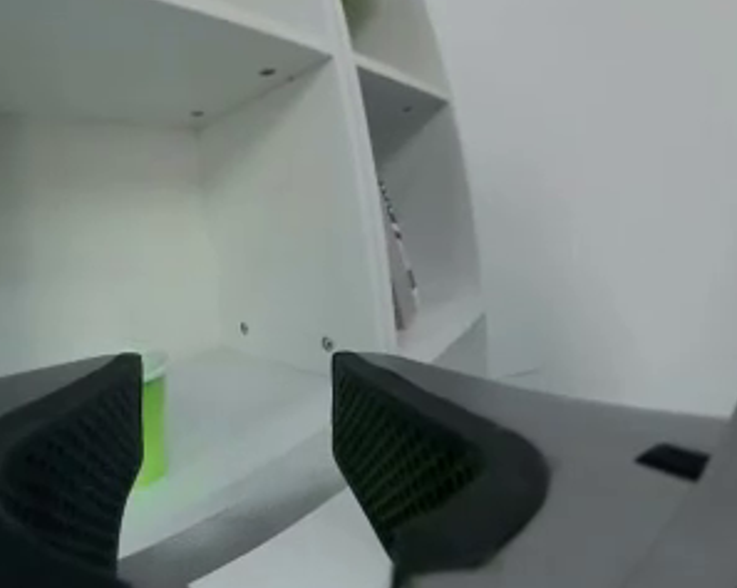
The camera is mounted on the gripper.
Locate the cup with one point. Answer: 152,432
